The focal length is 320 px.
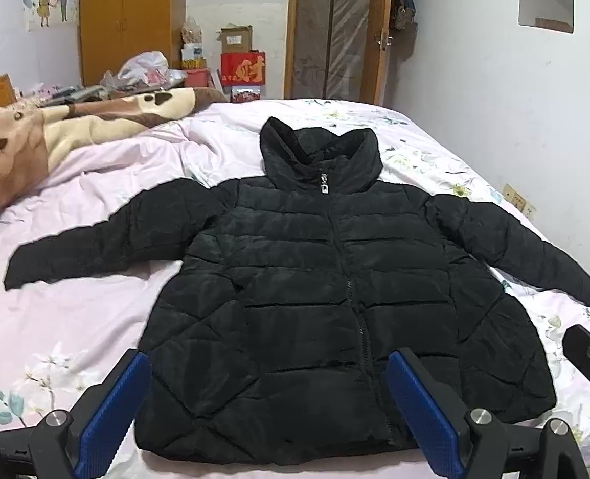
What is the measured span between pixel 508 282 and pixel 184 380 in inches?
19.73

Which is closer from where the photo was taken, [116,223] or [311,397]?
[311,397]

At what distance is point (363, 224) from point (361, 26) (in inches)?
122.66

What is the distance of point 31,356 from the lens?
0.931 ft

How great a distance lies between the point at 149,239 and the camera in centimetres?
45.9

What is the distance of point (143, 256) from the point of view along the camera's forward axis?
17.80 inches

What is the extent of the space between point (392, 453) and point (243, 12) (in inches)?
122.29

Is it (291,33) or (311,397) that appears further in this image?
(291,33)

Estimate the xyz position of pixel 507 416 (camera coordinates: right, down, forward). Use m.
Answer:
(0.235, 0.183, 0.243)

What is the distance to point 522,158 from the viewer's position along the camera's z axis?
48.41 inches

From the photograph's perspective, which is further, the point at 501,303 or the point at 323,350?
the point at 501,303

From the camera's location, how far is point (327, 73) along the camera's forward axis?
9.783 feet

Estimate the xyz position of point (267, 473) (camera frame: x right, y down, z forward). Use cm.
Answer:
(-2.1, 21.1, 22.9)

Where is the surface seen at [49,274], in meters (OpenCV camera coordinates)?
(-0.415, 0.052, 0.417)

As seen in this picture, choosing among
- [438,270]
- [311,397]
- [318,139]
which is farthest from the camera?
[318,139]

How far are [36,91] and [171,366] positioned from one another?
205.1 centimetres

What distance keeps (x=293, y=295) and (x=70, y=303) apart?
333 mm

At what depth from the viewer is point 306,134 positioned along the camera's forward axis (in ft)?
2.739

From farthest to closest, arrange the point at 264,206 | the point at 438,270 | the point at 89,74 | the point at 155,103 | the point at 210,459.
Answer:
the point at 89,74 > the point at 155,103 > the point at 264,206 > the point at 438,270 > the point at 210,459

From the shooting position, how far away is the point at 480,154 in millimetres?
1576

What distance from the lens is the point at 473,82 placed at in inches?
59.91

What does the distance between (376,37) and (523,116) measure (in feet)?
4.673

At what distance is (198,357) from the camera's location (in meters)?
0.297
